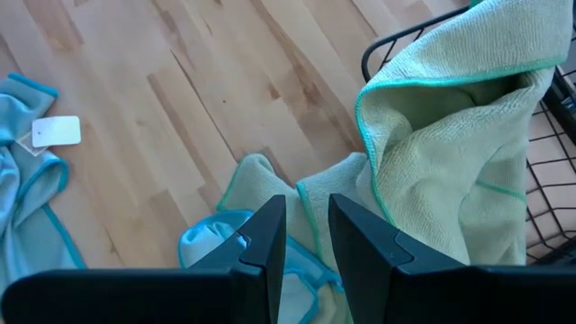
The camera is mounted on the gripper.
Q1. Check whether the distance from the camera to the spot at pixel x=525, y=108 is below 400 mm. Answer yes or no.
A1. yes

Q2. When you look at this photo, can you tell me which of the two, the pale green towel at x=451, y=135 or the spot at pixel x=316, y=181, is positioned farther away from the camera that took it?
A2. spot at pixel x=316, y=181

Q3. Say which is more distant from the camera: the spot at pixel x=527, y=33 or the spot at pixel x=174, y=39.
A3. spot at pixel x=174, y=39

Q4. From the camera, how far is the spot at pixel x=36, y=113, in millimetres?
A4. 346

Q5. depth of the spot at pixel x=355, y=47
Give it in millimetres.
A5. 363

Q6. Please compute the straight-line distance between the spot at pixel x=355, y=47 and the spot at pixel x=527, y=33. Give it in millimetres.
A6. 189

